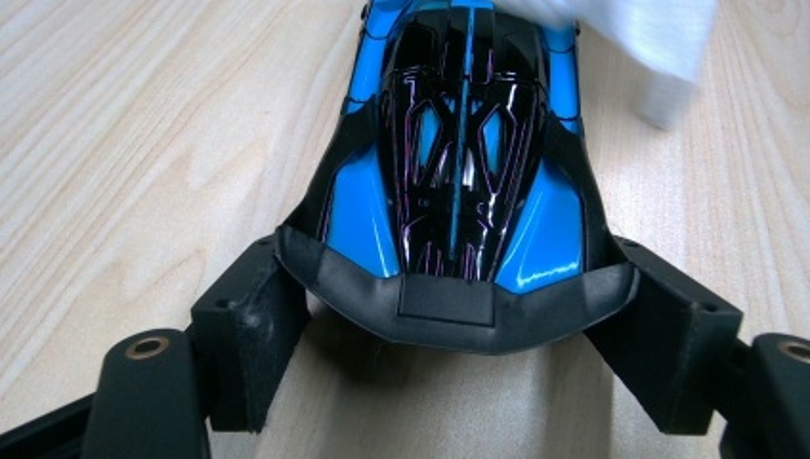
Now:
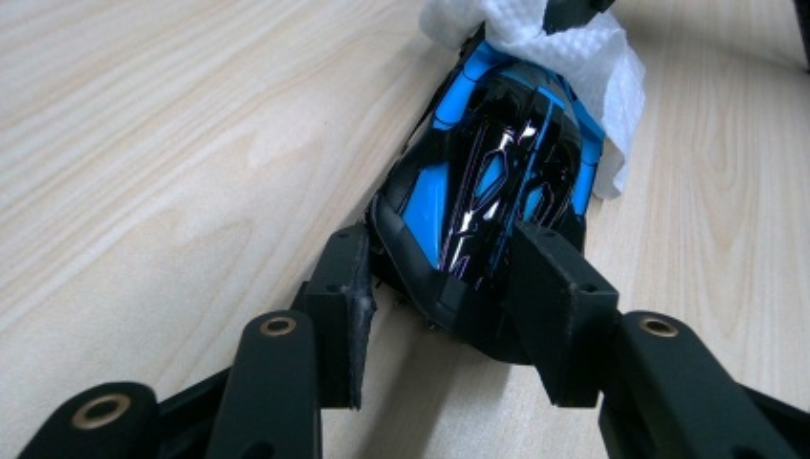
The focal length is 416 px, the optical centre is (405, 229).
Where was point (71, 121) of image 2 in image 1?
[0, 197]
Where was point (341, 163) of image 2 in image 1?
[291, 153]
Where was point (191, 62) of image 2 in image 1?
[112, 93]
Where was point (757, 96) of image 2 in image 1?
out of view
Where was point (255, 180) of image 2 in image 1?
[199, 203]
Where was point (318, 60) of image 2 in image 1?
[246, 44]
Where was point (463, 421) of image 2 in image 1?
[493, 424]
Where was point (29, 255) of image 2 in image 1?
out of view
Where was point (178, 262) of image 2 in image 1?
[133, 320]
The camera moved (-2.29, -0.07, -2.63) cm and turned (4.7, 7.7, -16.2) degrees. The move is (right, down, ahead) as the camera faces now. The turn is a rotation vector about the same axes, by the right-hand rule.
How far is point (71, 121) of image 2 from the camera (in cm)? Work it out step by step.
In image 1: (0, 197)
Lens distortion: small
Without the rotation = (0, 197) rotated by (-4.7, -7.7, 16.2) degrees = (-92, 93)
Parallax in x = -92 - 71 = -163 px
Pixels from centre = -92 - 405 = -497 px
Depth = (focal length × move right - pixels from centre × move ahead) / parallax = (416 × (-2.29) - (-497) × (-2.63)) / (-163) = (-952.64 - 1307.11) / (-163) = -2259.75 / (-163) = 13.9 cm
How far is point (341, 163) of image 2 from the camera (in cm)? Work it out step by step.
In image 1: (291, 153)
Lens distortion: small
Without the rotation = (291, 153) rotated by (-4.7, -7.7, 16.2) degrees = (253, 147)
Parallax in x = 253 - 341 = -88 px
Pixels from centre = 253 - 405 = -152 px
Depth = (focal length × move right - pixels from centre × move ahead) / parallax = (416 × (-2.29) - (-152) × (-2.63)) / (-88) = (-952.64 - 399.76) / (-88) = -1352.4 / (-88) = 15.4 cm
